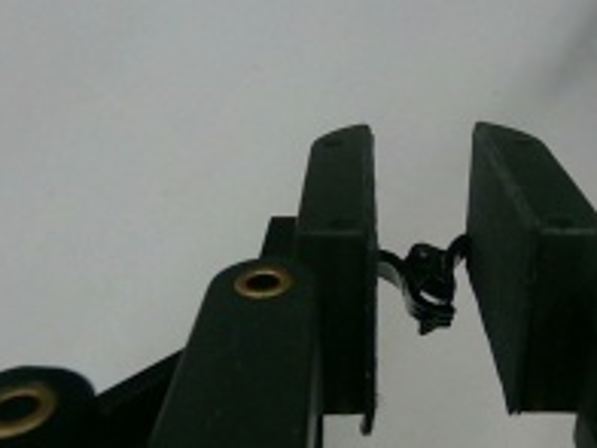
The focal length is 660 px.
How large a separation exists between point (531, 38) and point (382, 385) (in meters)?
0.16

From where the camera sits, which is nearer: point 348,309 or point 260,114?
point 348,309

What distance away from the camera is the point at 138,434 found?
0.241 ft

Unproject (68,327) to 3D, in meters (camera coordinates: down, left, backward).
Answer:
(0.032, 0.071, -0.216)

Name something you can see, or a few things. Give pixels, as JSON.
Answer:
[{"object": "tiny black clip", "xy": [427, 284]}]

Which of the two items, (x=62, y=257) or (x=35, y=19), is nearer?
(x=62, y=257)

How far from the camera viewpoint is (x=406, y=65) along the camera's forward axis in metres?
0.27

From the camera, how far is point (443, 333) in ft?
0.66

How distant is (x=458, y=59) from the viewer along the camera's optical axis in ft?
0.87

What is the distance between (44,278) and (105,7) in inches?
5.53

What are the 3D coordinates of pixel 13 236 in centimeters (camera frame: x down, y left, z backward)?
(0.4, 9.7, -23.9)

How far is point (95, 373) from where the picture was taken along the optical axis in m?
0.21

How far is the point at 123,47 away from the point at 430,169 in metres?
0.14

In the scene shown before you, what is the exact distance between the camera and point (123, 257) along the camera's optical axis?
229 millimetres

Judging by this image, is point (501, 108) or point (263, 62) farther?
point (263, 62)

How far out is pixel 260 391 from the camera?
0.06 meters

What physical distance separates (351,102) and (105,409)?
20.4 cm

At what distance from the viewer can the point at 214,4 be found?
30.1cm
